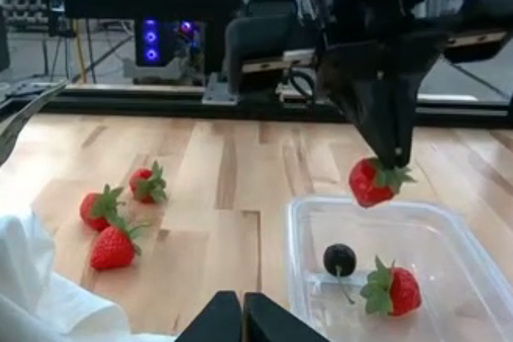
To get to the strawberry at (392, 289) in this view, which way must the container at (507, 341) slide, left or right? -> Left.
How should the gripper move laterally to line up with the small berry: to the right or to the left? -> Right.
is the container at (507, 341) down or up from the small berry in the frame -> Down.
in the photo, does the container at (507, 341) have to go down or up to get to the strawberry at (392, 289)? -> Up.
